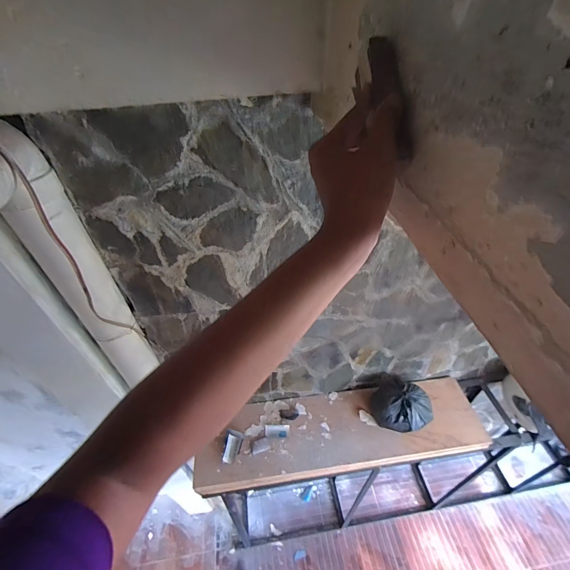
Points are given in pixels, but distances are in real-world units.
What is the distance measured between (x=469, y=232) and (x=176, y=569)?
259.4 centimetres

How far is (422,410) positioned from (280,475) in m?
0.620

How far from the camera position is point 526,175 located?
16.3 cm

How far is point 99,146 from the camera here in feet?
1.968

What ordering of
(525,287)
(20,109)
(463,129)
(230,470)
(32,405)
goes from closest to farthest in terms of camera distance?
1. (525,287)
2. (463,129)
3. (20,109)
4. (230,470)
5. (32,405)

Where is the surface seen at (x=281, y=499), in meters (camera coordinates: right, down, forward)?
(-0.024, 1.485, 2.167)

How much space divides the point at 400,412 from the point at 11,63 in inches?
56.58

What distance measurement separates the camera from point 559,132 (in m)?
0.144

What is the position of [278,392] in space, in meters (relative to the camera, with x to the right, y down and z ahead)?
(-0.029, 0.465, 1.353)

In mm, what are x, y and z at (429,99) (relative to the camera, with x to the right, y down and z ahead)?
(107, -138, 233)

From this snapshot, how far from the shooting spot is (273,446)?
4.110 feet

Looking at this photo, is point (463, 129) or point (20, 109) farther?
point (20, 109)

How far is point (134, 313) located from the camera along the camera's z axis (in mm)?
910

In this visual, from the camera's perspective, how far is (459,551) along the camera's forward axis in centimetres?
201.5

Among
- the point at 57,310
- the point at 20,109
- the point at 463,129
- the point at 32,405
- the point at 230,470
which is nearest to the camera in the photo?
the point at 463,129

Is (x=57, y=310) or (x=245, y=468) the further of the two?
(x=245, y=468)

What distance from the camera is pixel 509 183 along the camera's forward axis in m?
0.173

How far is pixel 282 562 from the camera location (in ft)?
6.370

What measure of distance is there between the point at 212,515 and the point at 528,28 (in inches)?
103.06

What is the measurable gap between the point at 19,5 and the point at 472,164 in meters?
0.547

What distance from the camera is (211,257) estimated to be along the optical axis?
814mm

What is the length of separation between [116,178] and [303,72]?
42.4 centimetres

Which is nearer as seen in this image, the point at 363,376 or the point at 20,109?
the point at 20,109
